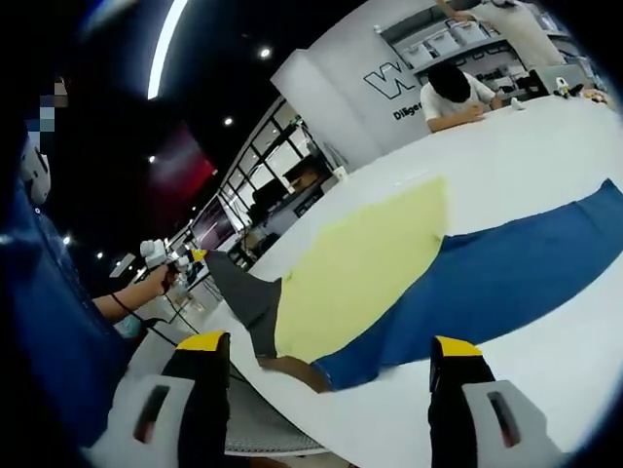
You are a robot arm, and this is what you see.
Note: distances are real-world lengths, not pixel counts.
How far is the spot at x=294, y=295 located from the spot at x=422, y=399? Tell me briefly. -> I'd say 259 millimeters.
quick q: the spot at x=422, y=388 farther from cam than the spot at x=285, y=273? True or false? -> false
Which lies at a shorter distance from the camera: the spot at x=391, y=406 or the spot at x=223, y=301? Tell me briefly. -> That's the spot at x=391, y=406.
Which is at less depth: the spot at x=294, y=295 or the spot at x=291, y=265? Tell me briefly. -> Should be the spot at x=294, y=295.
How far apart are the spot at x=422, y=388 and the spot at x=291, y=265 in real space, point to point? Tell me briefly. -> About 353 millimeters apart.
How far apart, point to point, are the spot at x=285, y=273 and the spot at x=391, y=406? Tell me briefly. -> roughly 324 millimeters
